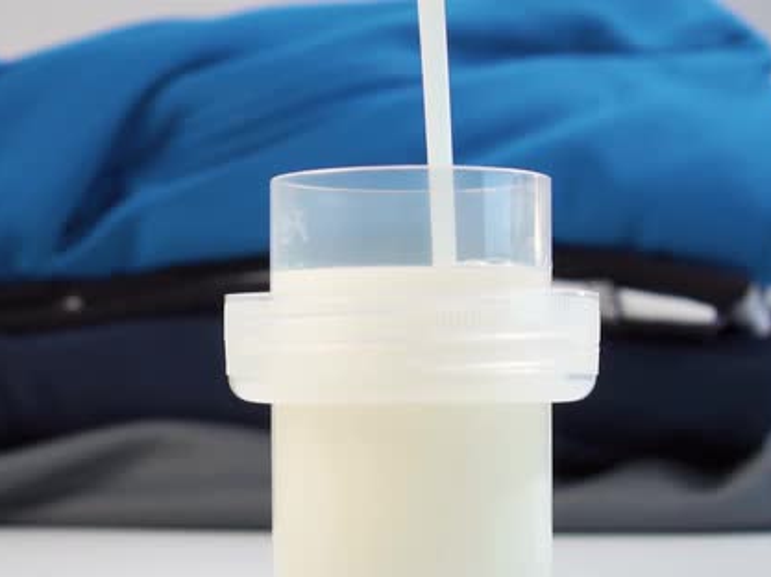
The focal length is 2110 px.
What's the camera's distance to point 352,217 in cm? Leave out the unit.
40.9
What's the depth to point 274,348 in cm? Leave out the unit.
40.4
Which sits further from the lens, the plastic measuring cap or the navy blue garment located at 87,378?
navy blue garment
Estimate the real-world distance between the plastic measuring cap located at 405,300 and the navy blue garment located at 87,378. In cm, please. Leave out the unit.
21.7
